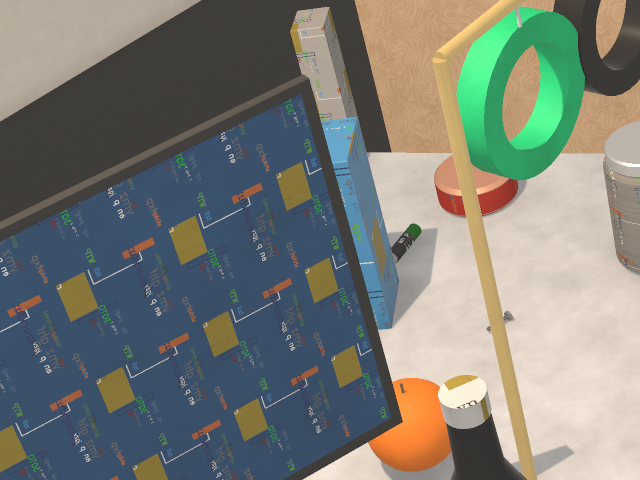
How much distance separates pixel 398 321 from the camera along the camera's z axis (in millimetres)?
1489

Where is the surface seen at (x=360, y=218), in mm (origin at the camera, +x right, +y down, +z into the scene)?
(37, -20, 1407)

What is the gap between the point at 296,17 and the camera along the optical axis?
5.367 ft

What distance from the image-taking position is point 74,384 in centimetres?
106.8

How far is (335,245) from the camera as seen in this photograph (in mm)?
1127

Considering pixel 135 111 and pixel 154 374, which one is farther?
pixel 135 111

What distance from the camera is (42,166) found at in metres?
3.823

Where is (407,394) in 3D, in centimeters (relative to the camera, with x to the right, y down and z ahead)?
(7.3, 12.9, 128.9)

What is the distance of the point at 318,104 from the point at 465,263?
25.8 cm

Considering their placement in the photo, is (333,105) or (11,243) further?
(333,105)

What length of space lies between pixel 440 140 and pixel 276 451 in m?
0.945

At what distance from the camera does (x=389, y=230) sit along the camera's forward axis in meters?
1.614

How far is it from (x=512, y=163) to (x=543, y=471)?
352 mm

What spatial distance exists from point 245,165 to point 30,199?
2727 millimetres

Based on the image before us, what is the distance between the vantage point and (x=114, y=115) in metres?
3.948

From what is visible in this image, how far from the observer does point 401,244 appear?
5.138 feet

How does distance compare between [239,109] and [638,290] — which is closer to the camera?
[239,109]
